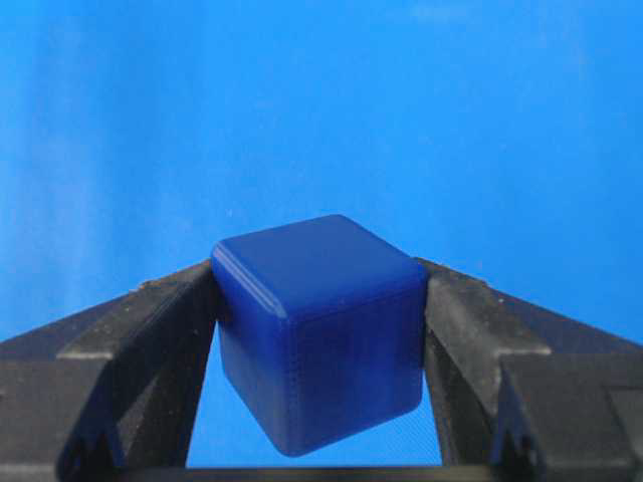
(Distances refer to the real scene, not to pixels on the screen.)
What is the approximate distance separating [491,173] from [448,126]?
1.18 inches

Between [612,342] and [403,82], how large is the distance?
0.23 metres

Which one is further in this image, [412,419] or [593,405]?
[412,419]

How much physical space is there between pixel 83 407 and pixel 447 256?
0.21m

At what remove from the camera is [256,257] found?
13.5cm

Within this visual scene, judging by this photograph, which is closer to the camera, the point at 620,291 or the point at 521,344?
the point at 521,344

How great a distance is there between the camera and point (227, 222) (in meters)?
0.29

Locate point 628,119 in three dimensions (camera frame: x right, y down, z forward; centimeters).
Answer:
(14.1, -5.9, 29.7)

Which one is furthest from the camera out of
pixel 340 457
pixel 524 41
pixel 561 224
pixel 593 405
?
pixel 524 41

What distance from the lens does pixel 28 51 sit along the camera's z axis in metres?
0.33

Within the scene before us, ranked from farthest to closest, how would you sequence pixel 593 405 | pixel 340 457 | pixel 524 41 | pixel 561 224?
pixel 524 41, pixel 561 224, pixel 340 457, pixel 593 405

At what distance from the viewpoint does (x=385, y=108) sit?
30.5 centimetres

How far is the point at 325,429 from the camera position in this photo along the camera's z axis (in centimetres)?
13.4

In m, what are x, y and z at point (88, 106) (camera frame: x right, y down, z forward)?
(-0.109, -0.068, 0.312)

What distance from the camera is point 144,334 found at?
0.339 feet

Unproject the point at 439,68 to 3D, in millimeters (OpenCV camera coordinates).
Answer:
(58, -86, 311)

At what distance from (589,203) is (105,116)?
22.4 centimetres

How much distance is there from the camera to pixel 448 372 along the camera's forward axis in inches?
5.14

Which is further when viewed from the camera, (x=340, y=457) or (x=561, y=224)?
(x=561, y=224)

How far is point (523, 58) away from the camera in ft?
1.02

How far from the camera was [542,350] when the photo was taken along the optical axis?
0.10m

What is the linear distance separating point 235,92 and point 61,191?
92mm
